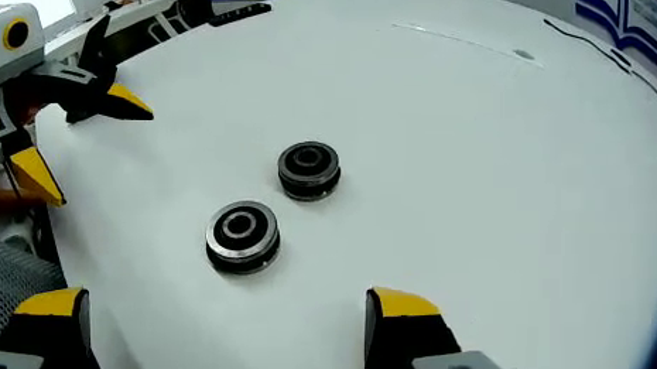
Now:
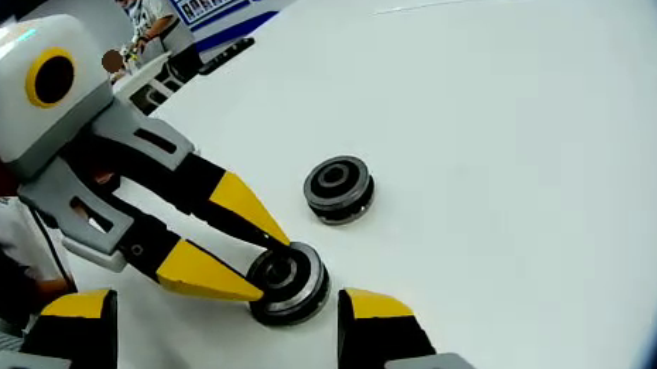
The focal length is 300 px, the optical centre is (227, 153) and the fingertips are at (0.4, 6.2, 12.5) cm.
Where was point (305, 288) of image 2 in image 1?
[258, 244]
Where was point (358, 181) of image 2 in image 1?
[327, 168]
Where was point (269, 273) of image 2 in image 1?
[229, 222]
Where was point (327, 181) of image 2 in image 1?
[300, 160]
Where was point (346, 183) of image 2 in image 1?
[317, 166]
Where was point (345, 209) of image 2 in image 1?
[309, 189]
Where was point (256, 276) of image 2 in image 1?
[217, 223]
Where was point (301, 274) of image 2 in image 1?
[257, 232]
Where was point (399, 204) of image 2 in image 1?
[357, 198]
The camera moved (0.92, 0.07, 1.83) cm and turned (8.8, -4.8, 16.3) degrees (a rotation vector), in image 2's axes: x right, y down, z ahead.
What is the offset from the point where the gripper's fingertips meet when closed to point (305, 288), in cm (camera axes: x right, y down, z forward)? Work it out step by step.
Match in image 1: (258, 244)
Lens distortion: too large to triangulate
Depth ~ 12.4 cm
Right of the camera ~ 3.6 cm
Down from the camera ~ 6.2 cm
Offset = (right, down, depth) - fingertips = (3.6, 6.2, 12.4) - (0.4, 6.2, 12.5) = (3.2, 0.0, -0.1) cm
Between the fingers? maybe
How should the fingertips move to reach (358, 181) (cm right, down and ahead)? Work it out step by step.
Match in image 1: (327, 168)
Lens distortion: small
Without the rotation = (327, 168) rotated by (-8.8, 4.8, -16.3) degrees = (364, 182)
Shift in x = 364 - 358 = 6 px, too small to triangulate
Depth ~ 15.9 cm
Right of the camera ~ 7.4 cm
Down from the camera ~ 1.6 cm
Offset = (right, down, depth) - fingertips = (7.4, 1.6, 15.9) - (0.4, 6.2, 12.5) = (7.0, -4.6, 3.4) cm
Between the fingers? no
